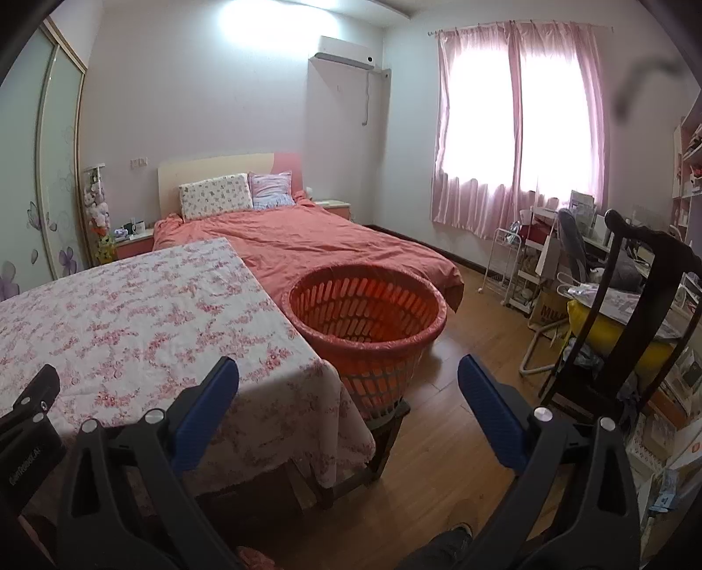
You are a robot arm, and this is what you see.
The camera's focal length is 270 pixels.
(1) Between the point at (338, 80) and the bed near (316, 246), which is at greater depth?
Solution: point at (338, 80)
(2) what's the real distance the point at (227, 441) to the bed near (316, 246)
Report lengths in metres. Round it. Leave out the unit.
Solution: 1.28
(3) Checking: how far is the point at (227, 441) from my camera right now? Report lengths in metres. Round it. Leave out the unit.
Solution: 0.24
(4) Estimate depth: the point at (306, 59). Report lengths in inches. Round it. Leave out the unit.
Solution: 86
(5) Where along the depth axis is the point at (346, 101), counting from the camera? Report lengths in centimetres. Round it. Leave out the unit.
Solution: 269
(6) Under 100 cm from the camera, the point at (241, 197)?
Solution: No
